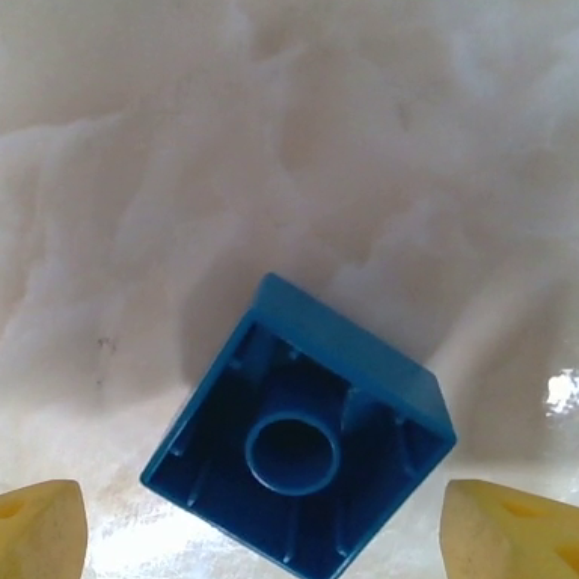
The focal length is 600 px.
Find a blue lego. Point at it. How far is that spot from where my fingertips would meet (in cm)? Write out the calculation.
Where the fingertips would meet: pixel (263, 509), depth ≈ 9.3 cm
Blue lego: pixel (324, 406), depth ≈ 8.2 cm
Forward = object depth − fingertip depth = 8.2 − 9.3 = -1.1 cm
Right of the fingertips ≈ 0.8 cm
Down from the fingertips ≈ -1.9 cm
Distance = √(forward² + right² + down²) = √((-1.1)² + 0.8² + (-1.9)²) = 2.3 cm
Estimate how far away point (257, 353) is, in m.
0.089
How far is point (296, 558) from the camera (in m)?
0.086
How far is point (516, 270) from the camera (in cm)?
9.1
